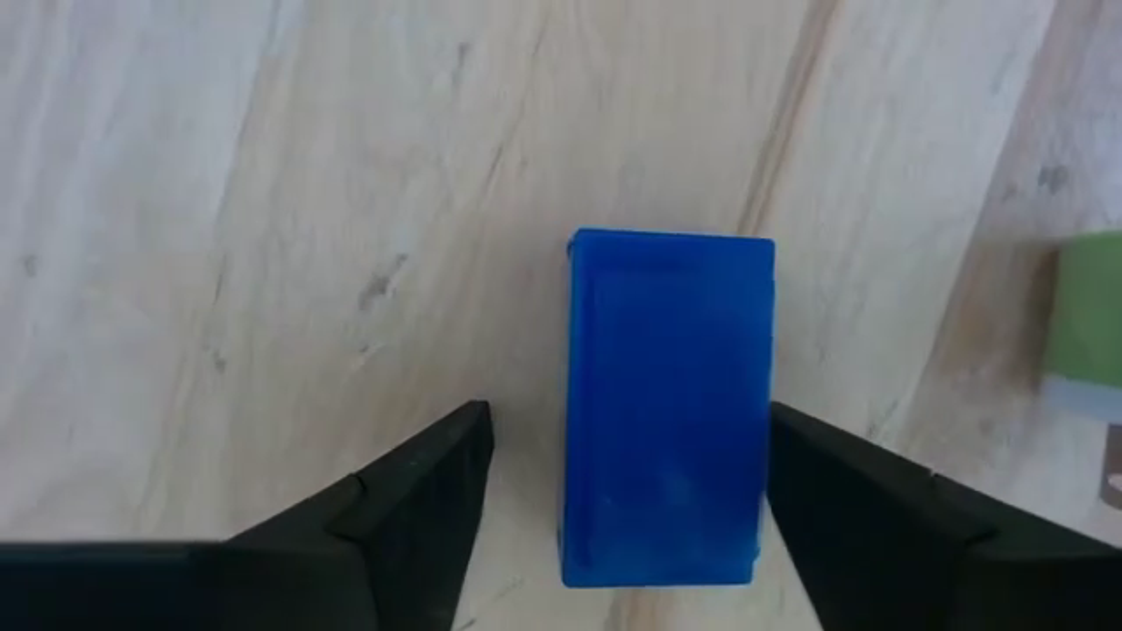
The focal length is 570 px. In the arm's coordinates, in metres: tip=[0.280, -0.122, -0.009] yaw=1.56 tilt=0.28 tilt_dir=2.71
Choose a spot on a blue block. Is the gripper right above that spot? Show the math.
Blue block: at (668, 407)
Spot straight below the gripper: (617, 419)
Offset right in the picture: about 0.005 m
Offset up in the picture: about 0.007 m
Picture right, in the arm's axes = (cos(yaw), sin(yaw)) = (cos(1.56), sin(1.56)) = (0.011, 1.000)
Picture up, in the arm's axes = (-sin(yaw), cos(yaw)) = (-1.000, 0.011)
Move = offset right * picture right + offset up * picture up = 0.005 * (0.011, 1.000) + 0.007 * (-1.000, 0.011) = (-0.007, 0.005) m
Goal = tip + move = (0.280, -0.122) + (-0.007, 0.005) = (0.273, -0.117) m
Distance to move = sqrt((-0.007)^2 + 0.005^2) = 0.009 m
Lined up (within 0.02 m)? 0.009 < 0.02, so yes
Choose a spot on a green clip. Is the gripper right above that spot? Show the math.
Green clip: at (1093, 325)
Spot straight below the gripper: (617, 419)
Offset right in the picture: about 0.087 m
Offset up in the picture: about 0.019 m
Picture right, in the arm's axes = (cos(yaw), sin(yaw)) = (cos(1.56), sin(1.56)) = (0.011, 1.000)
Picture up, in the arm's axes = (-sin(yaw), cos(yaw)) = (-1.000, 0.011)
Move = offset right * picture right + offset up * picture up = 0.087 * (0.011, 1.000) + 0.019 * (-1.000, 0.011) = (-0.018, 0.087) m
Goal = tip + move = (0.280, -0.122) + (-0.018, 0.087) = (0.262, -0.035) m
Distance to move = sqrt((-0.018)^2 + 0.087^2) = 0.089 m
Lined up (within 0.02 m)? 0.089 >= 0.02, so no
